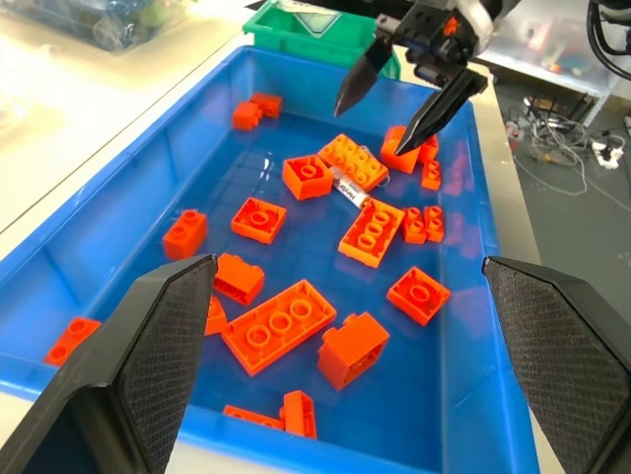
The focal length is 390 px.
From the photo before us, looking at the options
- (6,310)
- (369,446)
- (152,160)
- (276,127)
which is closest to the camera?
(6,310)

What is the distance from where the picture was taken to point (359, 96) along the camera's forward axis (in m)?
0.33

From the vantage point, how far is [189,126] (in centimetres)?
29.0

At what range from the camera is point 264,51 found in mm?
372

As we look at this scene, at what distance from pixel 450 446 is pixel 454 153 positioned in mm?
224

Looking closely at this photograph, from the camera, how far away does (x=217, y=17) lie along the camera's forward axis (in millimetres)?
628

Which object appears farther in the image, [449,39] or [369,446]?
[449,39]

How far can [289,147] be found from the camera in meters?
0.36

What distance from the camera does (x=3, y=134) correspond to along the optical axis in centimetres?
34.2

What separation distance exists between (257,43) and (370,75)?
0.423ft

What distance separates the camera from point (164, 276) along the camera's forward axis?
0.253ft

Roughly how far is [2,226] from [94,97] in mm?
199

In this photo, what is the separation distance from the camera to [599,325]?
0.06 meters

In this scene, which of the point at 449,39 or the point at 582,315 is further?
the point at 449,39

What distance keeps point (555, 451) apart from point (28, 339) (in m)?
0.20

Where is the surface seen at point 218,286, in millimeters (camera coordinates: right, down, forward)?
(-57, 28, 229)

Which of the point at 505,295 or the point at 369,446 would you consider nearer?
the point at 505,295

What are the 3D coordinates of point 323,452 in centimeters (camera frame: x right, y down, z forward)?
(0.3, 7.2, 13.0)

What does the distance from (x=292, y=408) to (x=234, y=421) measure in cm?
4.7

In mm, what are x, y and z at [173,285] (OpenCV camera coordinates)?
(-27, 9, 75)

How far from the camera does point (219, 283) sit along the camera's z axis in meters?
0.23

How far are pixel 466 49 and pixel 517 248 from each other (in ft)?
0.51

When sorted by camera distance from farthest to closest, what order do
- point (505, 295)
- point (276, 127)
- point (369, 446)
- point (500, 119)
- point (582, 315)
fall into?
1. point (500, 119)
2. point (276, 127)
3. point (369, 446)
4. point (505, 295)
5. point (582, 315)
